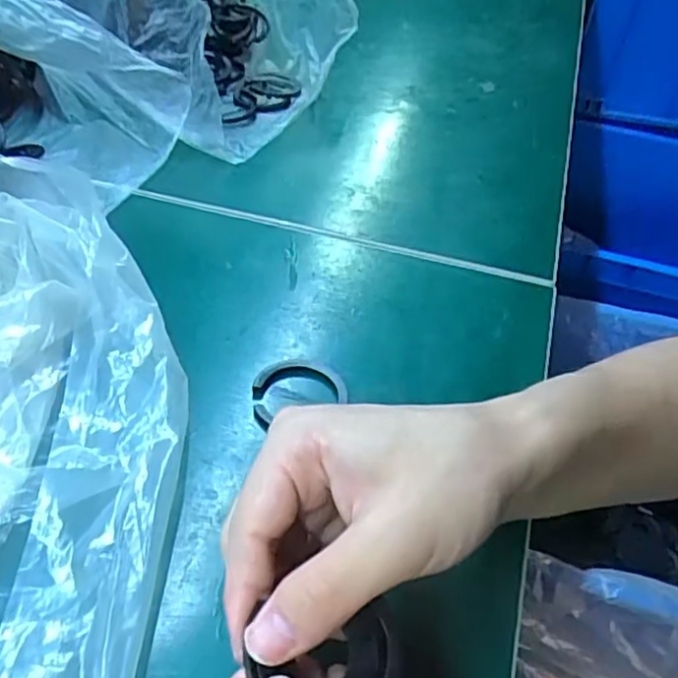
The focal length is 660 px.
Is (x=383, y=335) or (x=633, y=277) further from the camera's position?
(x=633, y=277)

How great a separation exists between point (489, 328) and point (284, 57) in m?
0.359

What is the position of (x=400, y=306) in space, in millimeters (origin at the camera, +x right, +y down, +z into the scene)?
(36, -19, 411)

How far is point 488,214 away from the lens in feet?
1.639

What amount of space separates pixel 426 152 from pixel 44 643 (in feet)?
1.493

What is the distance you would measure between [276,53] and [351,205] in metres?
0.228

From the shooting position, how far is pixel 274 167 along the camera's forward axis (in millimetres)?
512

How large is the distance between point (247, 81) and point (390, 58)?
160 mm

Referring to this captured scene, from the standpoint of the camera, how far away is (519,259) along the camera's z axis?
1.497ft

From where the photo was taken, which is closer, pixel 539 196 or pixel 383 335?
pixel 383 335

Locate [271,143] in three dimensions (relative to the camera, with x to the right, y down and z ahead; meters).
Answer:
(-0.054, -0.152, 0.526)

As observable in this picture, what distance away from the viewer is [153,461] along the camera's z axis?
0.293 meters

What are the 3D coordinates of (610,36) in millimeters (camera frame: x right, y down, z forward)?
(453, -505, 1194)

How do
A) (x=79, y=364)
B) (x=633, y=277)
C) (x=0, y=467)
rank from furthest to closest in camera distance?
1. (x=633, y=277)
2. (x=79, y=364)
3. (x=0, y=467)

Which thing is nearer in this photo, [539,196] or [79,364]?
[79,364]

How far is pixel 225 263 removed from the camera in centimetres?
42.9

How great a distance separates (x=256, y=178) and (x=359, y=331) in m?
0.169

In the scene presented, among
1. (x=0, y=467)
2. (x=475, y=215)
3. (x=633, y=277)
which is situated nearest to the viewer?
(x=0, y=467)

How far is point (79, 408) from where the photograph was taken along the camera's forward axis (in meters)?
0.300

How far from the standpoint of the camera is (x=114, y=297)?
331 mm

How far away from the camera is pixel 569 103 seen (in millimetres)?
663

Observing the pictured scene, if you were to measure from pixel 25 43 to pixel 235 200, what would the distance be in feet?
0.532

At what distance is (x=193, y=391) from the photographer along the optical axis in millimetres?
337
